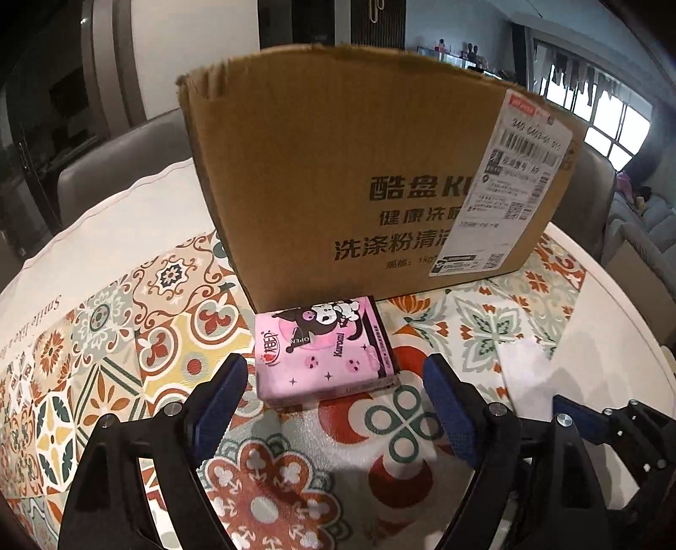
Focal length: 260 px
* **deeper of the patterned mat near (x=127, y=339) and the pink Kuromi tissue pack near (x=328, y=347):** the patterned mat
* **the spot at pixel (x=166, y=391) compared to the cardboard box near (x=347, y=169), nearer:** the cardboard box near (x=347, y=169)
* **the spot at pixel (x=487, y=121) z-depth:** 3.3 in
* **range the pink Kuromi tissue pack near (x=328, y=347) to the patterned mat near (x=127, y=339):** 6.6 in
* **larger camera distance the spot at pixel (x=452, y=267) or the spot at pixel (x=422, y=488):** the spot at pixel (x=452, y=267)
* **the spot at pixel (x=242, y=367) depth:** 4.3 in
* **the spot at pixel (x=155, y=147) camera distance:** 14.5 in
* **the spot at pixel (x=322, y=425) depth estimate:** 5.0 in
